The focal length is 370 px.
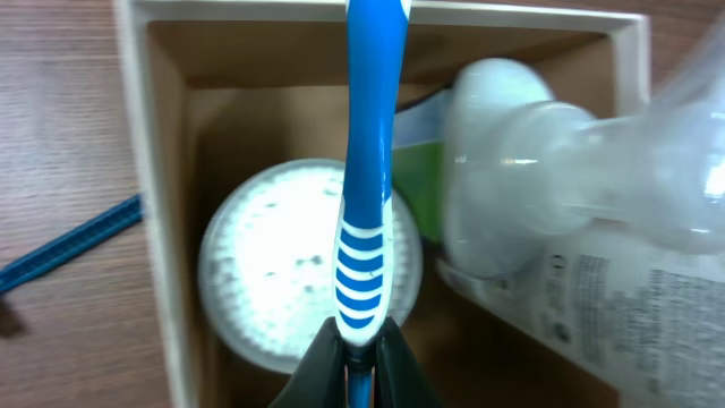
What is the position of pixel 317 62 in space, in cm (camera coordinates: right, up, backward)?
(-2.2, 6.5, -16.9)

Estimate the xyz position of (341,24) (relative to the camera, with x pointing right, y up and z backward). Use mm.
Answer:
(-8, 62, -126)

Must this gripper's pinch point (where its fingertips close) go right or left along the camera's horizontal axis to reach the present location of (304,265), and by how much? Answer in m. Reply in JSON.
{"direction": "left", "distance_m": 0.022}

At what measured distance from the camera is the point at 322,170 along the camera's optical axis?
0.459 ft

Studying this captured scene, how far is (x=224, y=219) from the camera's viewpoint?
0.131m

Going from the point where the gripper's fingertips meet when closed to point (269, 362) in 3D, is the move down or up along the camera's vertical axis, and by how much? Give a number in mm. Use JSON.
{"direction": "down", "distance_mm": 24}

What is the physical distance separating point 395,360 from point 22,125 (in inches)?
8.38

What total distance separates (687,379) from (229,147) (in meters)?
0.207

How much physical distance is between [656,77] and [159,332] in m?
0.390

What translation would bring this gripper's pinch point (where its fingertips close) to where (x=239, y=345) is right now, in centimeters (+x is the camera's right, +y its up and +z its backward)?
(-4.4, -1.7, -3.8)

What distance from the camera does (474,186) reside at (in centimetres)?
12.3

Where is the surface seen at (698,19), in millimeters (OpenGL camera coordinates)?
(269, 149, -294)

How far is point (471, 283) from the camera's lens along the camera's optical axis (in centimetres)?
18.3

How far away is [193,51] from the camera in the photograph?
0.138 meters

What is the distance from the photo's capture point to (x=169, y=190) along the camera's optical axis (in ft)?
0.380

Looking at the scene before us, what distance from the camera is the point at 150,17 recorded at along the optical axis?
0.346 ft

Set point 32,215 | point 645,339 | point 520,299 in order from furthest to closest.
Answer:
point 32,215
point 520,299
point 645,339

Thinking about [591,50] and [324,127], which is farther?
[324,127]

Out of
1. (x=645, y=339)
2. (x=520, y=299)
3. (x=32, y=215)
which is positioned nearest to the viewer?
(x=645, y=339)

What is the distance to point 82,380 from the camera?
0.189 meters

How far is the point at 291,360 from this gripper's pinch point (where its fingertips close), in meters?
0.056

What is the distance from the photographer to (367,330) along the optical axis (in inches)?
3.17

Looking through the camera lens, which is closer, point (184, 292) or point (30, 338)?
point (184, 292)

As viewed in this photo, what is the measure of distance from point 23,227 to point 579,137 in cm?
24.0

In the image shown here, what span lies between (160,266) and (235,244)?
2.8 cm

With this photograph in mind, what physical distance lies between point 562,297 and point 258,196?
0.116 meters

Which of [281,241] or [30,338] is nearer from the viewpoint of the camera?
[281,241]
